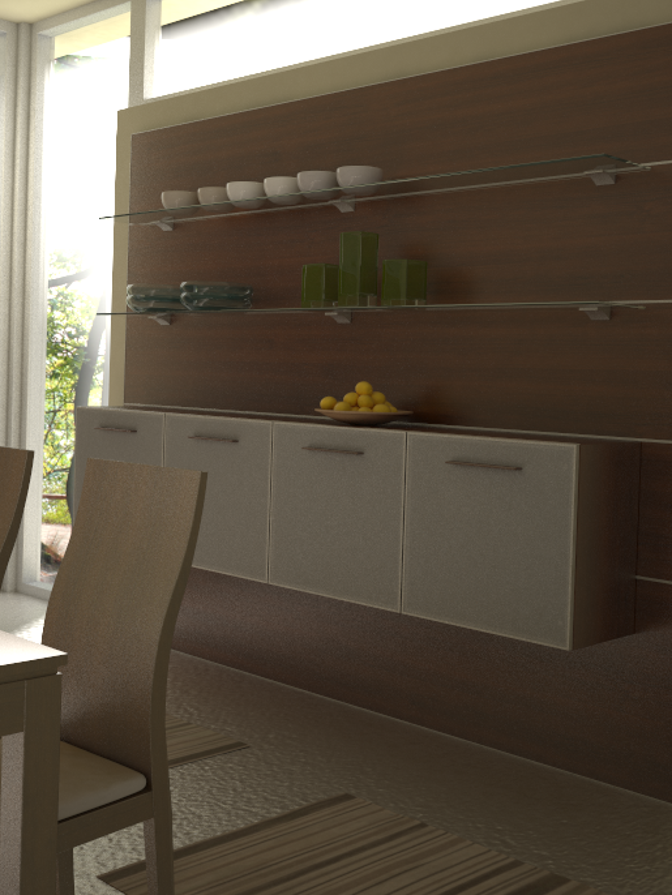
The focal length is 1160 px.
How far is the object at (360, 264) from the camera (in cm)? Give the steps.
Edges: (358, 231), (357, 306)
Physical size ≈ 25.7 cm
Size in pixels = √((358 − 357)² + (306 − 231)²) = 75 px
Distance from the camera = focal length × physical size / size in pixels = 1160 × 25.7 / 75 = 397.5 cm
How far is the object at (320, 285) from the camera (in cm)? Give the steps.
Edges: (320, 263), (320, 308)
Physical size ≈ 15.8 cm
Size in pixels = 308 − 263 = 45 px
Distance from the camera = focal length × physical size / size in pixels = 1160 × 15.8 / 45 = 407.3 cm
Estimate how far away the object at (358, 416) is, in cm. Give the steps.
Edges: (315, 409), (412, 412)
Physical size ≈ 33.1 cm
Size in pixels = √((412 − 315)² + (412 − 409)²) = 97 px
Distance from the camera = focal length × physical size / size in pixels = 1160 × 33.1 / 97 = 395.8 cm
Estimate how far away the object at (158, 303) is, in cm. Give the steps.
Edges: (127, 304), (183, 305)
Physical size ≈ 23.4 cm
Size in pixels = √((183 − 127)² + (305 − 304)²) = 56 px
Distance from the camera = focal length × physical size / size in pixels = 1160 × 23.4 / 56 = 484.7 cm
